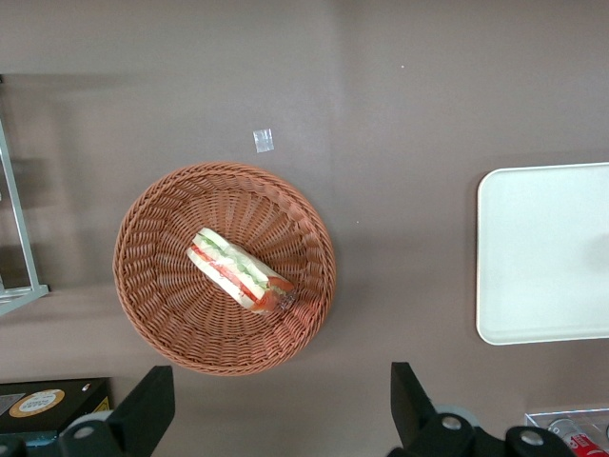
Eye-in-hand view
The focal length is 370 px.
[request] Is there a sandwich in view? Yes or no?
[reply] Yes.
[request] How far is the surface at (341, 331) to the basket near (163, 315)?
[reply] About 264 mm.
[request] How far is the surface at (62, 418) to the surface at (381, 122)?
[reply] About 571 mm.
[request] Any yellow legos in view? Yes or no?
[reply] No.
